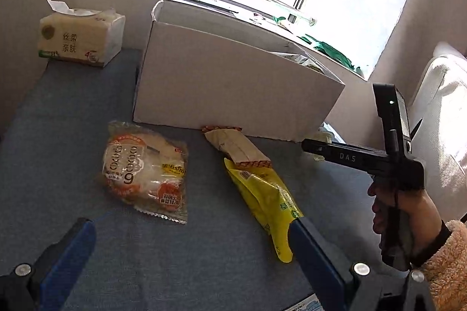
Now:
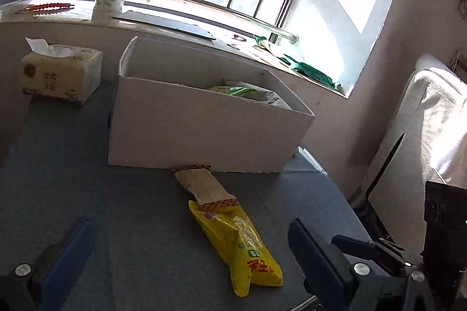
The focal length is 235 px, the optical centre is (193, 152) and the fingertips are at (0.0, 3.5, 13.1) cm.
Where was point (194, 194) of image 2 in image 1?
[229, 152]
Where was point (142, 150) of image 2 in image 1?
[172, 106]
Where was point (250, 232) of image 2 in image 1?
[286, 196]
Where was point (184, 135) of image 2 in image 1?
[218, 92]
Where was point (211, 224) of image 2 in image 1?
[248, 183]
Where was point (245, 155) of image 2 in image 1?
[277, 119]
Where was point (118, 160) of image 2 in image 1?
[144, 117]
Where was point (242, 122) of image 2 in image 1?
[277, 82]
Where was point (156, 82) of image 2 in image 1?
[190, 30]
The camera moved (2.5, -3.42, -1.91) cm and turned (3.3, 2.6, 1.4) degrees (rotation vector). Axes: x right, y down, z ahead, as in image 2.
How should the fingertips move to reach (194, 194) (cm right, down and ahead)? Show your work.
Same point in image 1: (229, 152)
Lens distortion: small
With the camera's turn undone = (229, 152) rotated by (-3.3, -2.6, -1.4) degrees = (218, 165)
Shift in y = 165 − 194 = -29 px
Pixels from centre = 165 − 152 = 13 px
Depth = (focal length × move down − pixels from centre × move ahead) / shift = (235 × (-3.42) − 13 × (-1.91)) / (-29) = (-803.7 − (-24.83)) / (-29) = -778.87 / (-29) = 26.9 cm
Right of the camera = (x − centre x) × depth / focal length = (194 − 193) × 26.9 / 235 = 0.1 cm
Down from the camera = (y − centre y) × depth / focal length = (194 − 152) × 26.9 / 235 = 4.8 cm
Offset = (right, down, depth) − fingertips = (0.1, 4.8, 26.9) − (0.0, 3.5, 13.1) = (0.1, 1.3, 13.8) cm
If I closed now, would that point be between the fingertips? no
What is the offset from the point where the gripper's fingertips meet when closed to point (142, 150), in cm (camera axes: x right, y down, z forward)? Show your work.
Same point in image 1: (172, 106)
Lens distortion: small
With the camera's turn undone = (172, 106) rotated by (-3.3, -2.6, -1.4) degrees = (160, 120)
Shift in y = 120 − 150 = -30 px
Pixels from centre = 120 − 152 = -32 px
Depth = (focal length × move down − pixels from centre × move ahead) / shift = (235 × (-3.42) − (-32) × (-1.91)) / (-30) = (-803.7 − 61.12) / (-30) = -864.82 / (-30) = 28.8 cm
Right of the camera ≈ -6.4 cm
Down from the camera ≈ -0.2 cm
Offset = (right, down, depth) − fingertips = (-6.4, -0.2, 28.8) − (0.0, 3.5, 13.1) = (-6.4, -3.7, 15.7) cm
If I closed now, would that point be between the fingertips? no
